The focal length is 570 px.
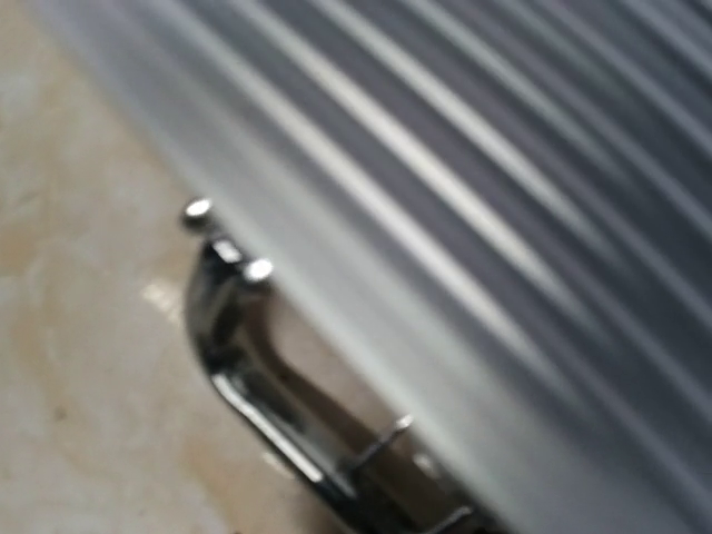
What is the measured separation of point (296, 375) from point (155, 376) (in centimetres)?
3.4

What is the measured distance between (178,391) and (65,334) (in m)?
0.035

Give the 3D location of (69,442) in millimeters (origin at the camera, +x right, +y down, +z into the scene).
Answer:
(-69, 43, 128)

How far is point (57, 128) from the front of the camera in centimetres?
13.1

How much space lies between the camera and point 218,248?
8.9 centimetres

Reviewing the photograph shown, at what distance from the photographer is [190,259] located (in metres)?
0.119

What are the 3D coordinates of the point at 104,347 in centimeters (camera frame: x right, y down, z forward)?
(-5.7, 1.9, 12.6)

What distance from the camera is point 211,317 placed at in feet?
0.318

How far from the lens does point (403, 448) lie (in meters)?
0.106

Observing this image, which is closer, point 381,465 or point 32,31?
point 381,465

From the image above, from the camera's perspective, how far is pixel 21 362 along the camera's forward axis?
133 millimetres

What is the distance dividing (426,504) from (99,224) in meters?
0.095

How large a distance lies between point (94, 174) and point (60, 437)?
66mm

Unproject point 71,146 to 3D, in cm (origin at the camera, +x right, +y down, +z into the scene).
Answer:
(-6.8, -3.0, 12.9)

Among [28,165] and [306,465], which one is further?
[28,165]

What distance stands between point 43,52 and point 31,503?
0.119 m

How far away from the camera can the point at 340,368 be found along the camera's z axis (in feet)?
0.362

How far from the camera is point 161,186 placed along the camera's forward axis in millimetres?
122

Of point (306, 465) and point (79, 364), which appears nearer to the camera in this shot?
point (306, 465)

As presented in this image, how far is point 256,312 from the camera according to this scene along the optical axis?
0.377 feet

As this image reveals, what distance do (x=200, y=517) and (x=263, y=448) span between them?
0.079 feet
